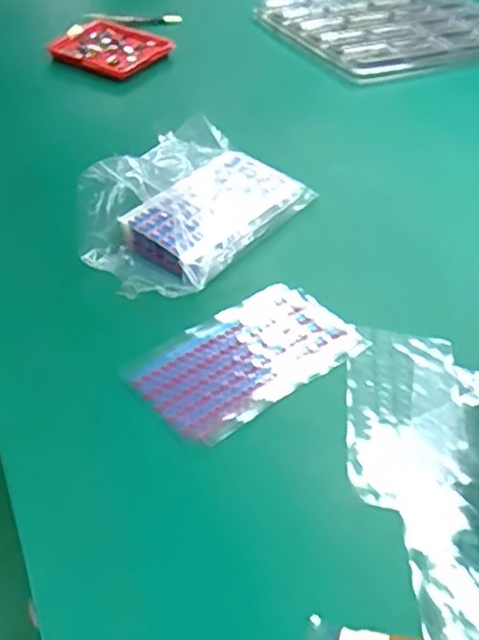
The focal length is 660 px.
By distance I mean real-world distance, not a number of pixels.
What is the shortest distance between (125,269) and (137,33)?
38.1 cm

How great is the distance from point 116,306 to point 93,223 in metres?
0.07

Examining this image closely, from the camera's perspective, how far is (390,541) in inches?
12.52

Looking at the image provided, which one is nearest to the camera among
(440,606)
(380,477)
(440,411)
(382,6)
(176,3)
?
(440,606)

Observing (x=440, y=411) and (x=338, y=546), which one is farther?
(x=440, y=411)

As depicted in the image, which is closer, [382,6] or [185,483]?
[185,483]

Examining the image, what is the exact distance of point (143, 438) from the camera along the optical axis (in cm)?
33.7

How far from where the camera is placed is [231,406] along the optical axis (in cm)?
36.3

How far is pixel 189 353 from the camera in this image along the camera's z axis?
388 mm

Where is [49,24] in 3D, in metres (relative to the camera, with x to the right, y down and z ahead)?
(-0.270, -0.418, 0.909)

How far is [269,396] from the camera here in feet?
1.22

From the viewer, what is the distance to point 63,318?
0.40 meters

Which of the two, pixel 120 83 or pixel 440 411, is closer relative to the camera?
pixel 440 411

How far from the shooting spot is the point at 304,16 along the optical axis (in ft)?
2.50

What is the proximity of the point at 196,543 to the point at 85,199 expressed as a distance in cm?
22.6

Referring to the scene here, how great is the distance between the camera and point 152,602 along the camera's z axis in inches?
11.17

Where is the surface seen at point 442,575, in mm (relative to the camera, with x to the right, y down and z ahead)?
(92, 116, 310)

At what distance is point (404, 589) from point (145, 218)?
11.06 inches

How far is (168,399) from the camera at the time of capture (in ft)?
1.18

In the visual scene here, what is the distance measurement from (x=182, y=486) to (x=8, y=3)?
0.78 m

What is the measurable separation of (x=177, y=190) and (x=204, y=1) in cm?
70.5

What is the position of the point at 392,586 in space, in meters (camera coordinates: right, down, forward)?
(0.068, 0.119, 0.301)

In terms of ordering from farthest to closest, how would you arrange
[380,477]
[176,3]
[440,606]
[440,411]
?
1. [176,3]
2. [440,411]
3. [380,477]
4. [440,606]
